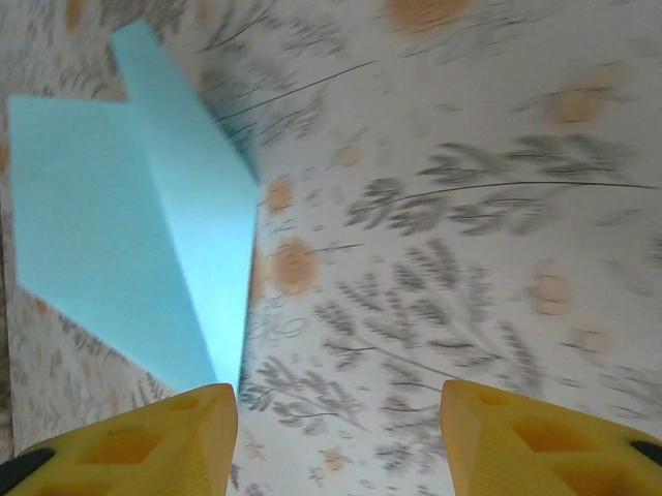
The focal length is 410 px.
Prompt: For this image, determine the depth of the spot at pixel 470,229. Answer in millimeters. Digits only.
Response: 152

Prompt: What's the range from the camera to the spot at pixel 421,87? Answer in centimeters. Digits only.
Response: 16

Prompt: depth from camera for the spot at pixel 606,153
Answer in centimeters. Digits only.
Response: 12

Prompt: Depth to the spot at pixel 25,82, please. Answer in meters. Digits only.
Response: 0.46

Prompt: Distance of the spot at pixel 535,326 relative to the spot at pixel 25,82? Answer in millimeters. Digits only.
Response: 574

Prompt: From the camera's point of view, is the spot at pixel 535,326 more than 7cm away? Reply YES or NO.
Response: YES

